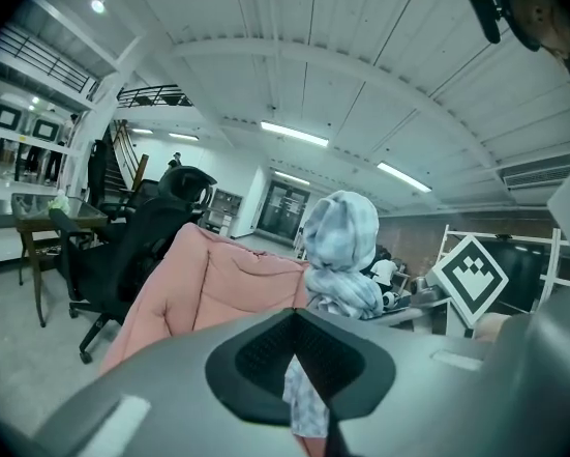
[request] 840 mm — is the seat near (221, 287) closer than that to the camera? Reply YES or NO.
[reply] YES.
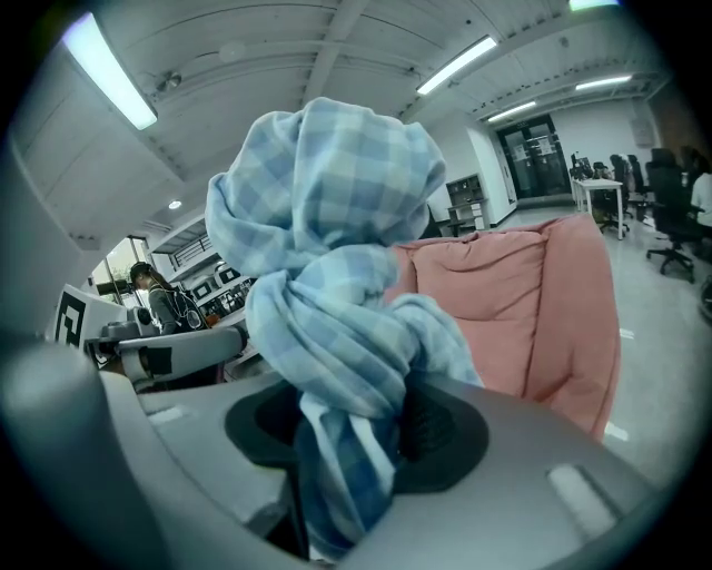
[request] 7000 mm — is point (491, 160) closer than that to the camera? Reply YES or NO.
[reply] YES.
